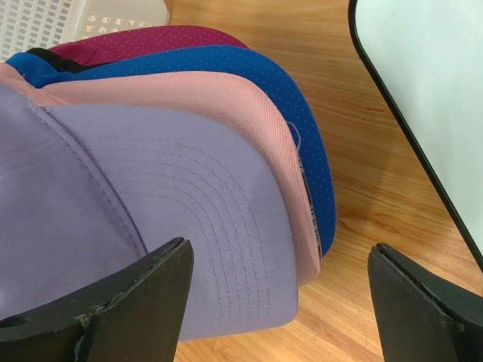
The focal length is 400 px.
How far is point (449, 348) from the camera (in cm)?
7.6
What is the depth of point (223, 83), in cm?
19.3
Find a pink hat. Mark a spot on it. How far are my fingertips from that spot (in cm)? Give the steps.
Where the fingertips would meet: pixel (276, 251), depth ≈ 14.9 cm
Pink hat: pixel (104, 48), depth ≈ 24.6 cm
Ahead = object depth - fingertip depth = 24.6 - 14.9 = 9.7 cm
Right of the fingertips ≈ -10.6 cm
Down from the fingertips ≈ -11.3 cm
Total distance = sqrt(ahead^2 + right^2 + down^2) = sqrt(9.7^2 + (-10.6)^2 + (-11.3)^2) = 18.3 cm
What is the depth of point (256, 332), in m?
0.38
